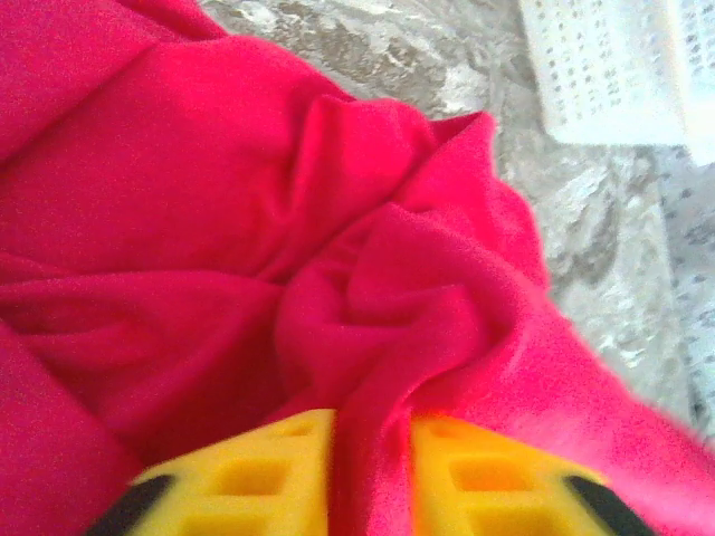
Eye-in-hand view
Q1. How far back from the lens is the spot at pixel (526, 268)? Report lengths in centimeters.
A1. 22.2 centimeters.

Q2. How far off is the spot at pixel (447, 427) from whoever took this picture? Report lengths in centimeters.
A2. 7.9 centimeters.

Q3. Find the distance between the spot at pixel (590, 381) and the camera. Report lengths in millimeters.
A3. 107 millimeters.

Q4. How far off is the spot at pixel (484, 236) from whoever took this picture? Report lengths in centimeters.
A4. 20.2 centimeters.

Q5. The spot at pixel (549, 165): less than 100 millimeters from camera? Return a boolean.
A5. False

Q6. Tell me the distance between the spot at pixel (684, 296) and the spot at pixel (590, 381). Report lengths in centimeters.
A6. 61.9 centimeters.

